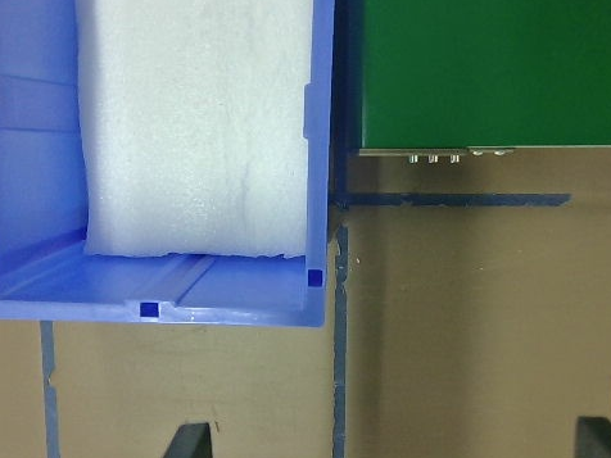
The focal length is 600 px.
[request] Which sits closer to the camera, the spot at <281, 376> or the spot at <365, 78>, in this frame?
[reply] the spot at <365, 78>
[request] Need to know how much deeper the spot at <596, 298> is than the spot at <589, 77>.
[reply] around 9.7 centimeters
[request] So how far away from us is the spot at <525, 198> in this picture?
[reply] around 46.9 centimeters
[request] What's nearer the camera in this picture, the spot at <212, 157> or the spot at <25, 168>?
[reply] the spot at <25, 168>
